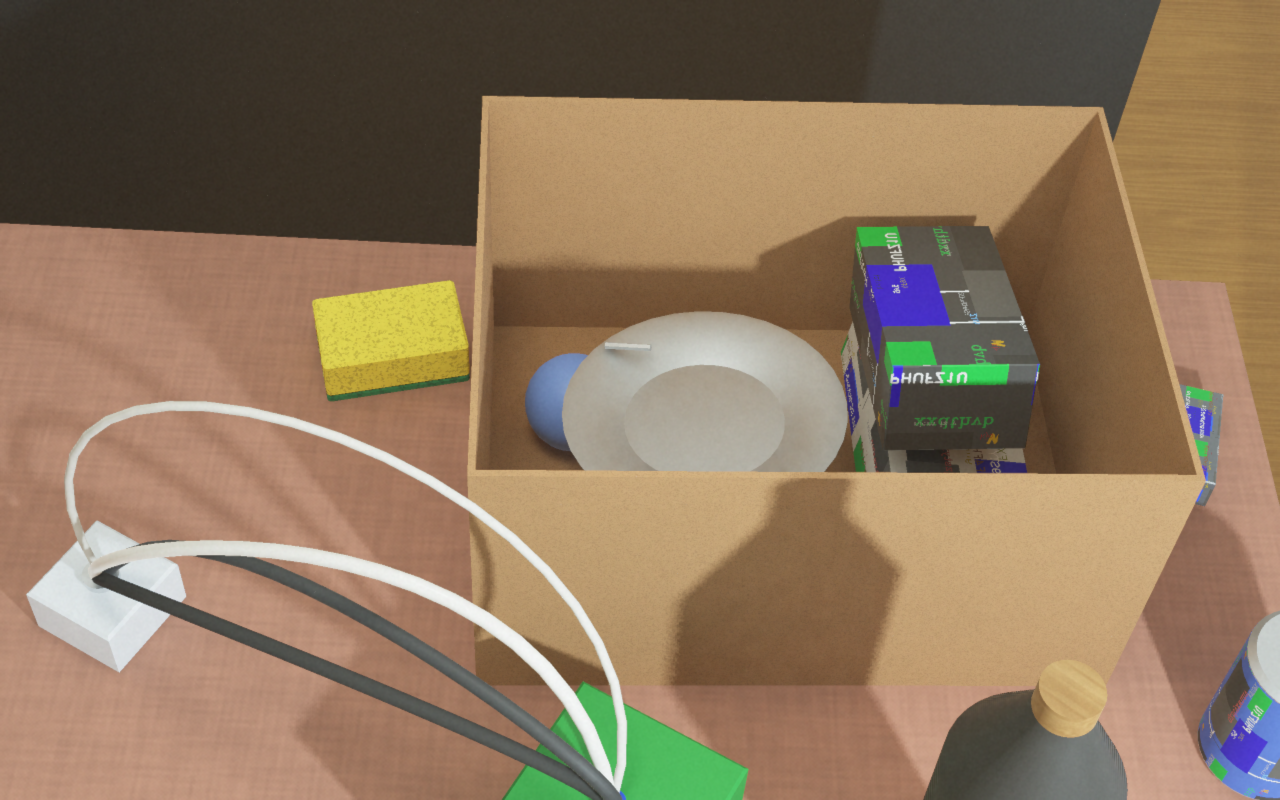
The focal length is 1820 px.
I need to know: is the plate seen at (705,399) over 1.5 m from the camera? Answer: No.
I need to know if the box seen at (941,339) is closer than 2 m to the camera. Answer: Yes.
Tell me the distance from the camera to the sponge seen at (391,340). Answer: 1.26 m.
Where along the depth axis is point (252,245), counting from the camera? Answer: 1.36 m.
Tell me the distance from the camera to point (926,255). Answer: 1.20 m.
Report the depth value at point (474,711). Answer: 1.13 m.
